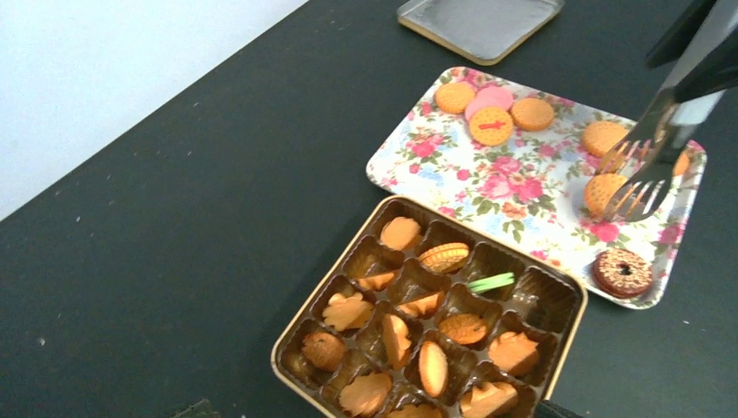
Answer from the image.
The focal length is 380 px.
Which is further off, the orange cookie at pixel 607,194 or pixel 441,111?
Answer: pixel 441,111
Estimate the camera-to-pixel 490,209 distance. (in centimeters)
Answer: 38.2
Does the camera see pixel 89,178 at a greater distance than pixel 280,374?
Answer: Yep.
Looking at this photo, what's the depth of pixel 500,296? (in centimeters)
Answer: 30.6
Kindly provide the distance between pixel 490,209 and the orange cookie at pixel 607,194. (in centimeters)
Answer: 10.3
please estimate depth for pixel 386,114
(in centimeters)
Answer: 47.5
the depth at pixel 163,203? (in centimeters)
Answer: 43.9
